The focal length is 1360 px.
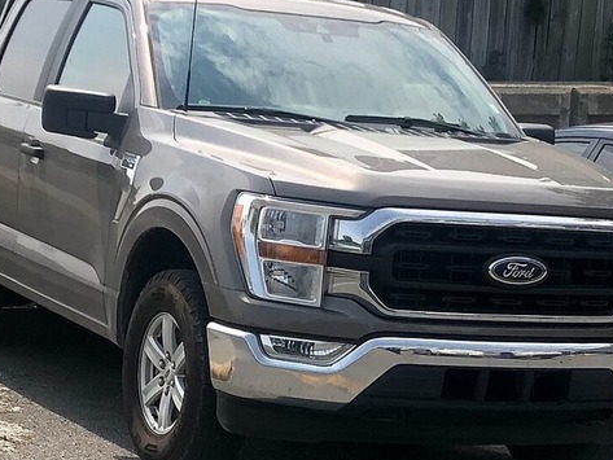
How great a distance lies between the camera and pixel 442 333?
4.85m

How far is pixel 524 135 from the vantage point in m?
6.52

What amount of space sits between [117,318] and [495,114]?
6.86 ft

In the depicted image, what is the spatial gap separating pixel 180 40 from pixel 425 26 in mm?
1505

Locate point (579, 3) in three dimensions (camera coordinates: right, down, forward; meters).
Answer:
(2.92, -2.42, 14.56)

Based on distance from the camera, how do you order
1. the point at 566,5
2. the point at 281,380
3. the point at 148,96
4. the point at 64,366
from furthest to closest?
the point at 566,5, the point at 64,366, the point at 148,96, the point at 281,380

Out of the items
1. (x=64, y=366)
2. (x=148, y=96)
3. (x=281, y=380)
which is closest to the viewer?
(x=281, y=380)

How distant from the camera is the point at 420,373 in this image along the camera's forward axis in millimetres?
4788

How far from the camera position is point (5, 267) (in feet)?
22.5

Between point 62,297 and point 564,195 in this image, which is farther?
point 62,297

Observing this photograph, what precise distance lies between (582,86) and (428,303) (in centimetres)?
619

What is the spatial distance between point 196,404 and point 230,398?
0.22 metres

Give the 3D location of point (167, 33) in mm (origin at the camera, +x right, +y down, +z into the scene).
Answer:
(-635, -903, 6226)

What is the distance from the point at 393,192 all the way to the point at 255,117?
1126 millimetres

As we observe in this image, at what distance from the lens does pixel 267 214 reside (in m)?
4.91

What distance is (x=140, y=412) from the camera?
556cm

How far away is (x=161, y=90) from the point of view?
19.6 ft

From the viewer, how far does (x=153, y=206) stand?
215 inches

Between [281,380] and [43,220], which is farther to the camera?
[43,220]

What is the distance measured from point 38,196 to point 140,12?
1016 mm

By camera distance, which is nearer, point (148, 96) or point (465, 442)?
point (465, 442)

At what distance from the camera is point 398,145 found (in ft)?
18.1

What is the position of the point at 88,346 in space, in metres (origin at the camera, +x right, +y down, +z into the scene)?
(-1.29, 0.69, 8.09)
